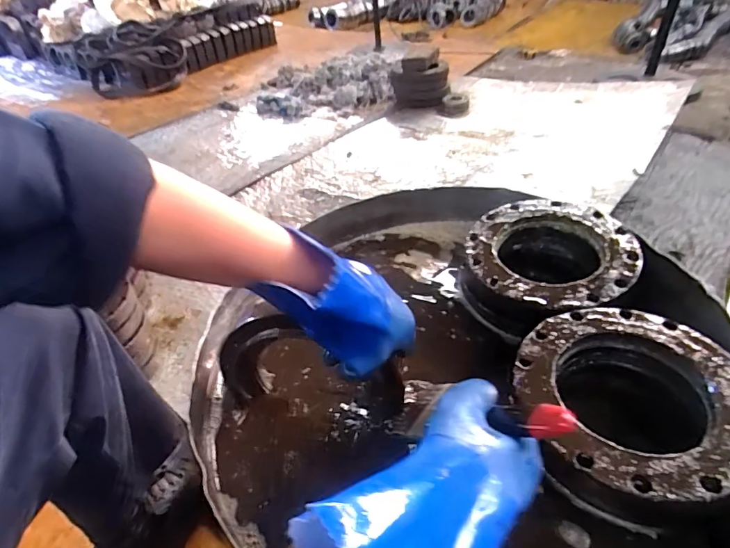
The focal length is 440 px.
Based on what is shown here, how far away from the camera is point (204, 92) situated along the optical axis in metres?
2.414

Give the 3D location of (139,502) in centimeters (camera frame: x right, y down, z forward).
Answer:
(-31.9, 32.3, 62.8)

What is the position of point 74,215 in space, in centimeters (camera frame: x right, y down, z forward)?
(-16.4, -3.3, 25.0)

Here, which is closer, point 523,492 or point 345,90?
point 523,492

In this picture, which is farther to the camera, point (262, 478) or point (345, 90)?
point (345, 90)

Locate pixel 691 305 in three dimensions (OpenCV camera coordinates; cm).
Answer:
(34.8, 3.4, 47.3)

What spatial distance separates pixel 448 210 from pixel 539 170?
2.914 feet

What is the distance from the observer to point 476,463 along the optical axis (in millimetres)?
281

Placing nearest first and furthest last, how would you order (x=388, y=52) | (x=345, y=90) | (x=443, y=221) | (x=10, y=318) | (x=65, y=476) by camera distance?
1. (x=10, y=318)
2. (x=65, y=476)
3. (x=443, y=221)
4. (x=345, y=90)
5. (x=388, y=52)

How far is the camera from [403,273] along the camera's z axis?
0.647 meters

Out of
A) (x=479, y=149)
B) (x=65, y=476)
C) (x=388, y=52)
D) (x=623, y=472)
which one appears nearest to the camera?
(x=623, y=472)

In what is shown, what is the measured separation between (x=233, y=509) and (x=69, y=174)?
32.9 centimetres

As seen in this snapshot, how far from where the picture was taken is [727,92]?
189.6cm

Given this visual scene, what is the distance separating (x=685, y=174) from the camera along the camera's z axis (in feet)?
4.365

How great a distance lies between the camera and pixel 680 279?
501 mm

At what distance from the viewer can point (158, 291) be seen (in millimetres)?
1128

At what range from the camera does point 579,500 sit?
0.393 m

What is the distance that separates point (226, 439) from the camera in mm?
477

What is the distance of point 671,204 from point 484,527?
128.5cm

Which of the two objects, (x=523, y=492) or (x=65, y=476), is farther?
(x=65, y=476)

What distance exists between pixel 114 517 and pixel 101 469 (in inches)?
5.31

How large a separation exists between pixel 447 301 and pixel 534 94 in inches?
59.73

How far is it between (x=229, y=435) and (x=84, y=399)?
0.158 metres
